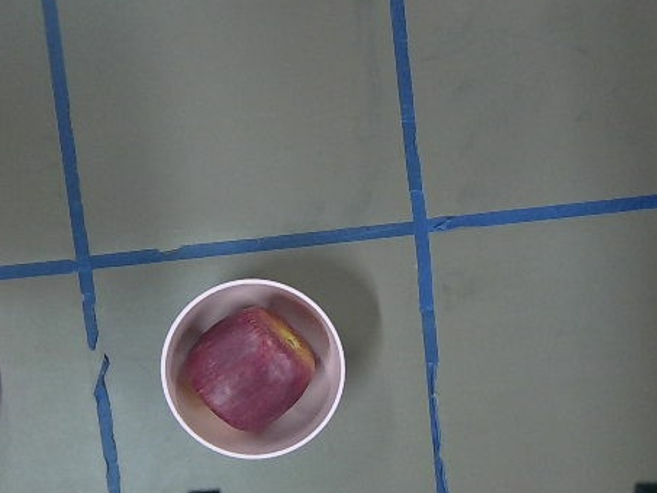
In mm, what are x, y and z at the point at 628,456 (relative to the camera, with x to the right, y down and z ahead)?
(229, 160, 496)

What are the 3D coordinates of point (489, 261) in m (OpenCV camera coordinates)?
(0.119, 0.011, 0.490)

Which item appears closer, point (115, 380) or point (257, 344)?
point (257, 344)

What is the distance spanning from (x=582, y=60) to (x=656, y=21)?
0.199 feet

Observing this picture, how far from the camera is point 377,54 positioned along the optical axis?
48.2 cm

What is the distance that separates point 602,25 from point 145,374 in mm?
420

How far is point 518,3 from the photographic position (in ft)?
1.564

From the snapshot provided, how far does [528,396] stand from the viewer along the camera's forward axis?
19.51 inches

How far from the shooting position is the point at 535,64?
18.87 inches

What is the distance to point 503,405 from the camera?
0.497m

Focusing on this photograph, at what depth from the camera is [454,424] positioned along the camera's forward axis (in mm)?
500

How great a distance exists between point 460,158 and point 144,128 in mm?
227

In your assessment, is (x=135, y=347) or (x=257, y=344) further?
(x=135, y=347)

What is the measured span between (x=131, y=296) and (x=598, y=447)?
0.367 m

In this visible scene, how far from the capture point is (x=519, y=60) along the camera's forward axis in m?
0.479

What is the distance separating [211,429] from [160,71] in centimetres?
25.5

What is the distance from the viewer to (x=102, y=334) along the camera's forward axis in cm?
50.4

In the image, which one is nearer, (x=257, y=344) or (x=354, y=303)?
(x=257, y=344)

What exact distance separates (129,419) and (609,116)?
41.8cm

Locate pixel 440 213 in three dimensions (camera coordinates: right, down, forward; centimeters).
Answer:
(8.2, -2.4, 48.9)

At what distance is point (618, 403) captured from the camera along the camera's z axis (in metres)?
0.493
